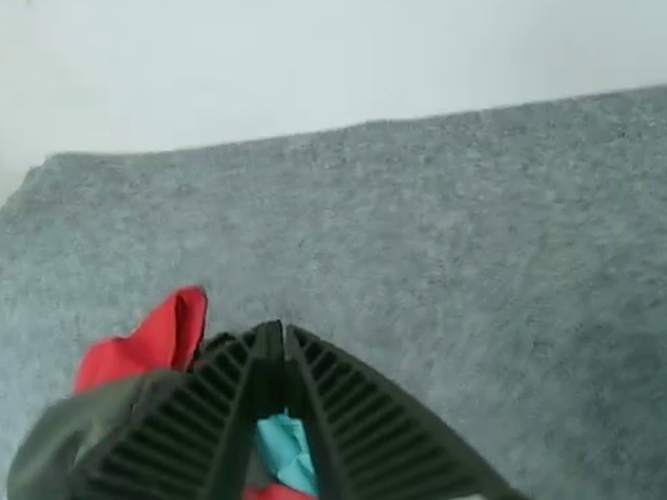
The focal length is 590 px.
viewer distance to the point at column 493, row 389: 38.7 centimetres
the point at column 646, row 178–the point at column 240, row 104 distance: 33.4 centimetres
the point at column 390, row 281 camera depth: 44.6 centimetres
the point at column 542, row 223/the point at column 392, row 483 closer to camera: the point at column 392, row 483
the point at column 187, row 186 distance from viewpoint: 55.2 centimetres
